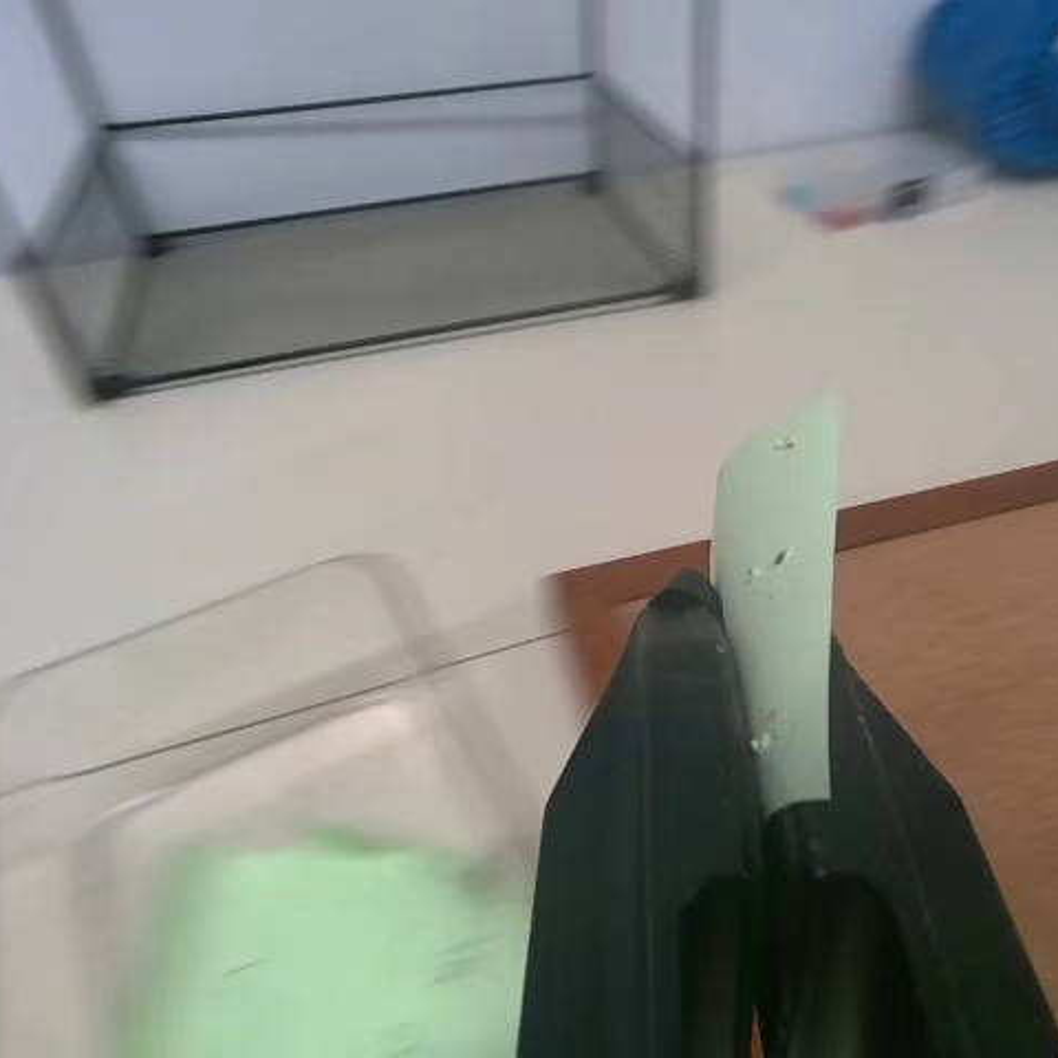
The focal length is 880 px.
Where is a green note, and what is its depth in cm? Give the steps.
Pixel: (779, 585)
Edge pixels: (724, 607), (832, 610)
Size in the image = √((832 − 724)² + (610 − 607)²) = 108 px
True size ≈ 1.0 cm
Depth = focal length × true size / size in the image = 880 × 1.0 / 108 = 8.1 cm
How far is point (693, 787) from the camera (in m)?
0.06
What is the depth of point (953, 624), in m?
0.26
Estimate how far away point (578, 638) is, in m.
0.26
